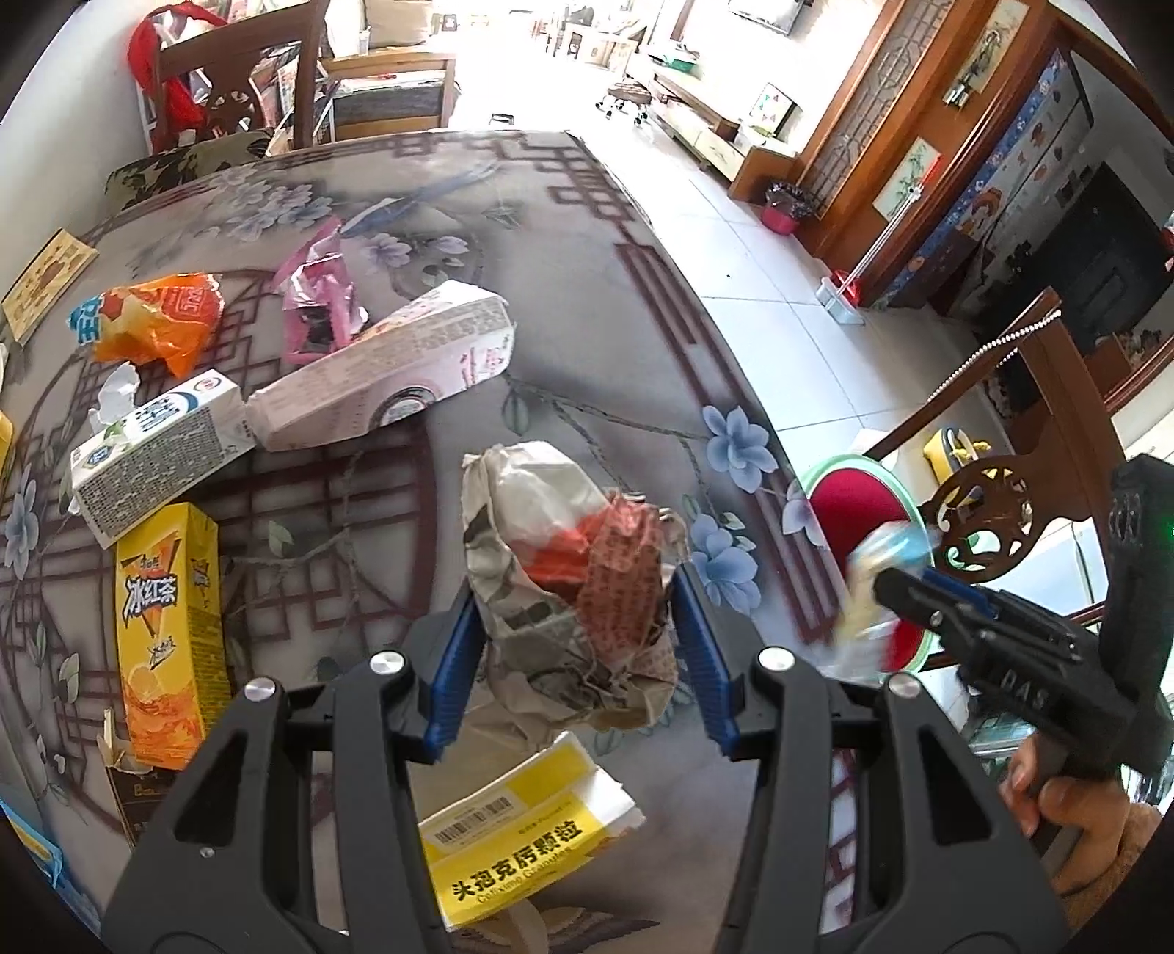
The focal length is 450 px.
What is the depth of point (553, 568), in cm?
9.3
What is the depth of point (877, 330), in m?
1.86
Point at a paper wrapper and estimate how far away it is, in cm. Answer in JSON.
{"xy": [569, 568], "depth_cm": 9.3}
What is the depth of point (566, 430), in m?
0.27
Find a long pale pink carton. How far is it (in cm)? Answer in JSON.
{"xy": [450, 339], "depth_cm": 22.5}
